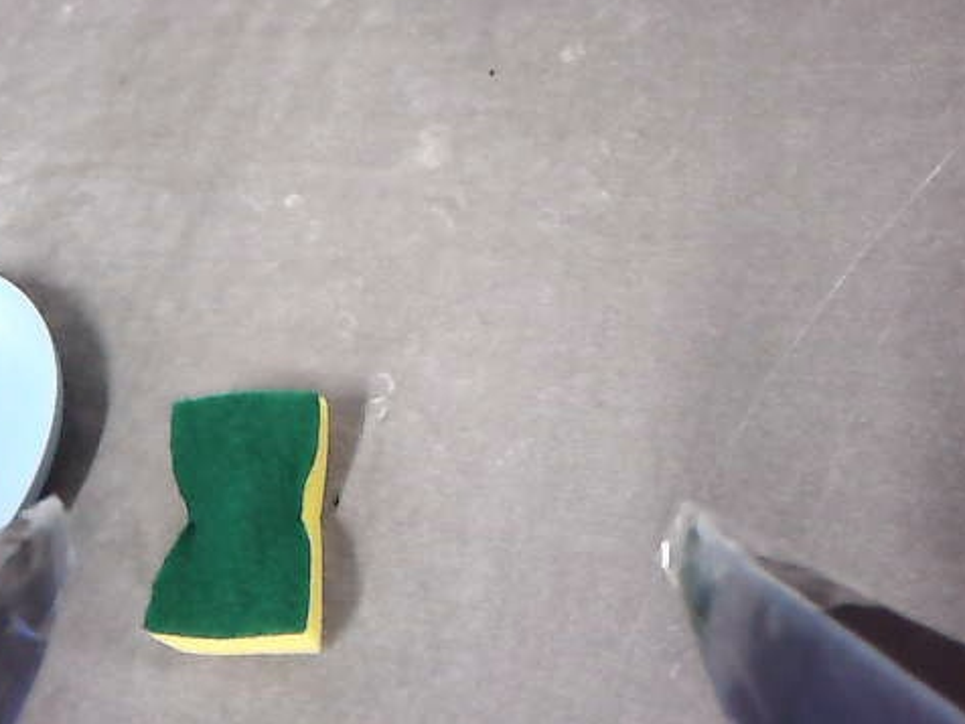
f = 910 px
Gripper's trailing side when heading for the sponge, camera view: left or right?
right

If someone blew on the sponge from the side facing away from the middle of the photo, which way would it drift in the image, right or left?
right

